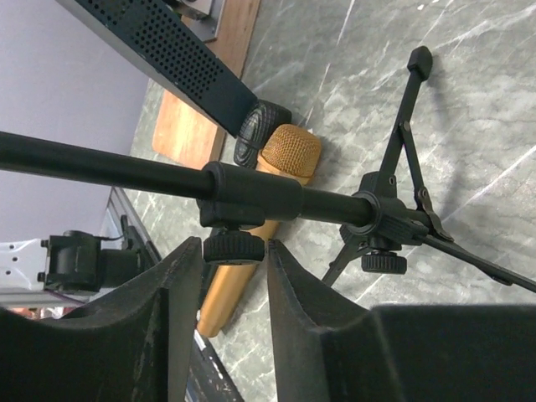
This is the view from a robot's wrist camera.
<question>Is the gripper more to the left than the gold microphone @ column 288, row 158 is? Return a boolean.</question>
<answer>true</answer>
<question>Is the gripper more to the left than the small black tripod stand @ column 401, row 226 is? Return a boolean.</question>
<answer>true</answer>
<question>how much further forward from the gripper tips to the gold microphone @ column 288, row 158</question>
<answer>12.3cm</answer>
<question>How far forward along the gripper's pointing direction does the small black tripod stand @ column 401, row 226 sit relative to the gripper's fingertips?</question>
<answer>2.0cm</answer>
